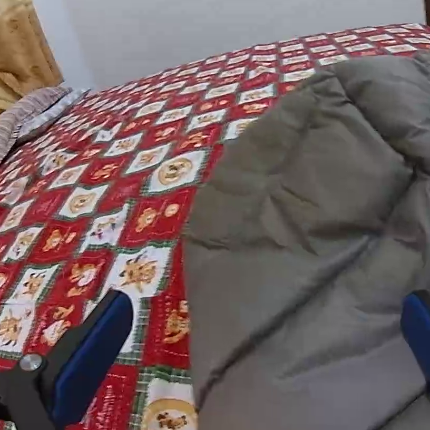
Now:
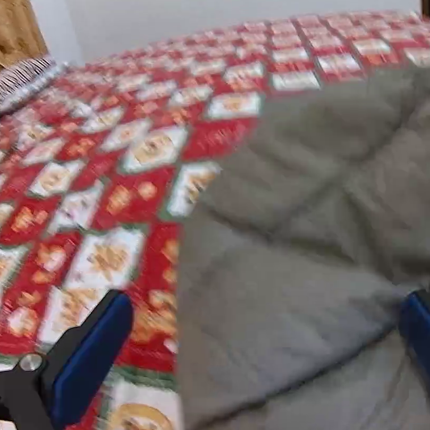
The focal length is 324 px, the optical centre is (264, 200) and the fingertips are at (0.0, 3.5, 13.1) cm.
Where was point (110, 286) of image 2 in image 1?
[142, 297]
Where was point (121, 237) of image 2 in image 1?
[150, 253]
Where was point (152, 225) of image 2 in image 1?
[177, 241]
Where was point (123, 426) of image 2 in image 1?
[157, 419]
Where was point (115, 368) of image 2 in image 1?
[149, 368]
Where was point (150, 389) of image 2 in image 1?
[183, 385]
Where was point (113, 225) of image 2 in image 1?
[142, 242]
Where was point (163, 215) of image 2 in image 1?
[184, 232]
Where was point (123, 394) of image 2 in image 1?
[156, 391]
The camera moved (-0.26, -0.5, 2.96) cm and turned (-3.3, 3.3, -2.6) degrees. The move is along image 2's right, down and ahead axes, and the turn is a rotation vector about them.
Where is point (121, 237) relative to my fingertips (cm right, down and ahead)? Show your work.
Same point in image 1: (150, 253)
Lens distortion: too large to triangulate
Depth by eye: about 30.6 cm
Right of the camera: about -14.6 cm
Down from the camera: about 3.8 cm
From the fingertips = (right, down, depth) - fingertips = (-14.6, 3.8, 30.6) - (0.0, 3.5, 13.1) = (-14.6, 0.3, 17.5) cm
If I closed now, would that point be between the fingertips? no
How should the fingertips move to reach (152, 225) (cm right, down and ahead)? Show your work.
Same point in image 1: (177, 241)
Lens distortion: small
With the camera's turn undone = (177, 241) rotated by (3.3, -3.3, 2.6) degrees = (156, 218)
Parallax in y = 218 - 225 = -7 px, too small to triangulate
Depth by eye: about 31.0 cm
Right of the camera: about -11.2 cm
Down from the camera: about 2.5 cm
From the fingertips = (right, down, depth) - fingertips = (-11.2, 2.5, 31.0) - (0.0, 3.5, 13.1) = (-11.2, -1.0, 17.9) cm
If I closed now, would that point be between the fingertips? no
